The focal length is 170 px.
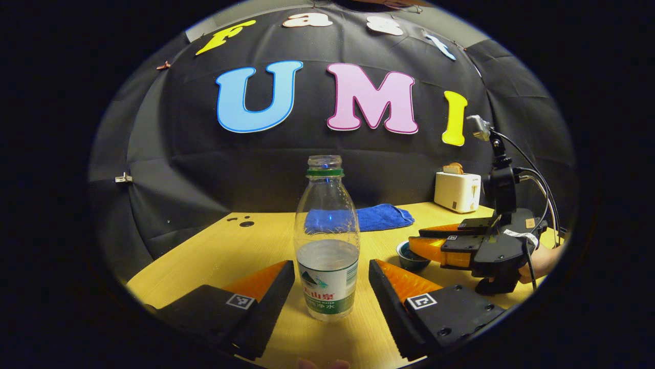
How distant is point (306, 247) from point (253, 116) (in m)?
0.545

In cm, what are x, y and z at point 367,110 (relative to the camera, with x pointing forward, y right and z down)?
(53.0, 12.8, -31.6)

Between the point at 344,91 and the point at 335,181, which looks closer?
the point at 335,181

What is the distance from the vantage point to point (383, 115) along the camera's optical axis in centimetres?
54.4

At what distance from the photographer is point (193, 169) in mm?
519

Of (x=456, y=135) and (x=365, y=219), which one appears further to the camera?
(x=456, y=135)

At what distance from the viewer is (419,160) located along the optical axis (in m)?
0.640

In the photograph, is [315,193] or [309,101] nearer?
[315,193]

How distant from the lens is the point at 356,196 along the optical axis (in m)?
0.652

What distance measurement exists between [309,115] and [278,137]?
13.6 cm

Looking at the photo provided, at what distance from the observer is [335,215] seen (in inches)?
5.08

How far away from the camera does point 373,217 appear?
52.6 cm

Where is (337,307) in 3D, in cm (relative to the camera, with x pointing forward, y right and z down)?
(13.4, 0.7, 14.7)

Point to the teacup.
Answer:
[412,259]

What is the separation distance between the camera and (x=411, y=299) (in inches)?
2.50

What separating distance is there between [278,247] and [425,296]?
37.9 centimetres

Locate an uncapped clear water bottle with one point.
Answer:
(327, 246)

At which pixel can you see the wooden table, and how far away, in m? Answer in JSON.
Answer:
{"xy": [230, 256], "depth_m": 0.309}

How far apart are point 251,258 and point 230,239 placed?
13.8 cm

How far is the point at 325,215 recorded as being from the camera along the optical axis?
0.421ft
